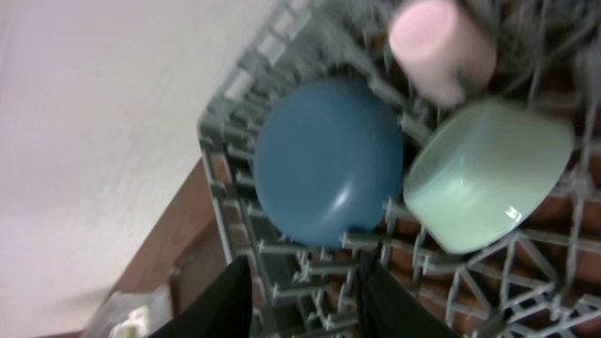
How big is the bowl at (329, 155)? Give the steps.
Actual size ≈ 17.3 cm
Edges: (328, 80), (328, 246)
Apparent size = 246 − 80 = 166 px
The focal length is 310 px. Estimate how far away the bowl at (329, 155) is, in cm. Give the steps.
Distance from the camera = focal length × actual size / apparent size = 310 × 17.3 / 166 = 32.3 cm
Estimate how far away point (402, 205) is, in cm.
25.7
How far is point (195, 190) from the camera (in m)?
0.692
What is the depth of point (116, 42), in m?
0.469
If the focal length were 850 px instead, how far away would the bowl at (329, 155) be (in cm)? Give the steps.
Distance from the camera = focal length × actual size / apparent size = 850 × 17.3 / 166 = 88.6 cm
